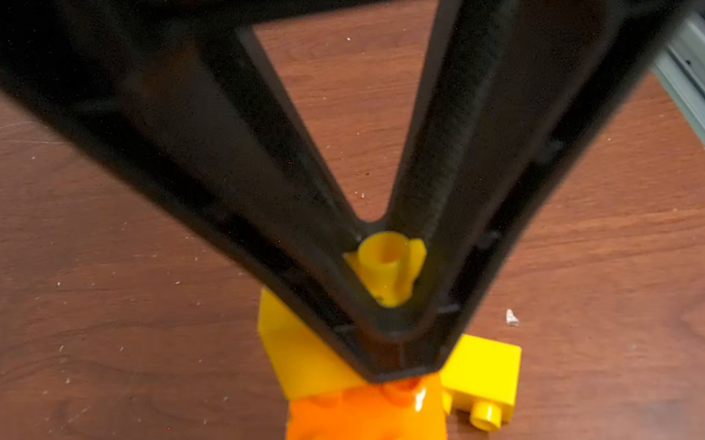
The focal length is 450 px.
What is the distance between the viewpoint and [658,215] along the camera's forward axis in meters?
0.182

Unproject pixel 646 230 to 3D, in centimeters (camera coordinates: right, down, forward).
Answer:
(12.0, 0.4, 17.9)

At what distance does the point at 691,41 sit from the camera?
251 mm

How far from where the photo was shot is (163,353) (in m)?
0.186

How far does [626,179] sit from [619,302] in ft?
0.203

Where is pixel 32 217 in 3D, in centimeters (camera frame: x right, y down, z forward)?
(-17.8, -0.1, 26.0)

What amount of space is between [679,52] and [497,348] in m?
0.221

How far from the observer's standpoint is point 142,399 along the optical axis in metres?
0.176

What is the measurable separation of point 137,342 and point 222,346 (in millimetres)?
39

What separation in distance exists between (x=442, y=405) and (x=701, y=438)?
0.099m

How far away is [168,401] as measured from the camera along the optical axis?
0.568ft

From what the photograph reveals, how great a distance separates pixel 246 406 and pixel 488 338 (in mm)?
89

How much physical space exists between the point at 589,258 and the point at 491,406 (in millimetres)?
76

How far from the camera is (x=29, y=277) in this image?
229mm

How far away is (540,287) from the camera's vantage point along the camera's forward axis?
172 millimetres

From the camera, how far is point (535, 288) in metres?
0.173

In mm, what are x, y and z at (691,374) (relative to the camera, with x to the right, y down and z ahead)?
(111, 48, 143)

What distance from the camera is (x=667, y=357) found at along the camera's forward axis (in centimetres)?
14.8
